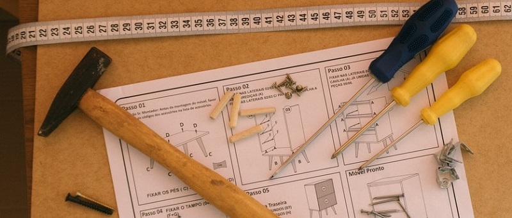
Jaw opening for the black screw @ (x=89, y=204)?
0.6 centimeters
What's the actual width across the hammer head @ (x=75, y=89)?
1.8 centimeters
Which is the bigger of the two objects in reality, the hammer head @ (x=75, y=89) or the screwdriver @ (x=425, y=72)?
the screwdriver
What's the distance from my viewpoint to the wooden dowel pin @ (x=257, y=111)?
64.2 centimeters
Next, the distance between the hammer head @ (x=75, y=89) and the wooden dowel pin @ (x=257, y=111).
15.4 centimeters
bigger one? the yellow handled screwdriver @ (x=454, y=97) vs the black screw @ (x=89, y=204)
the yellow handled screwdriver
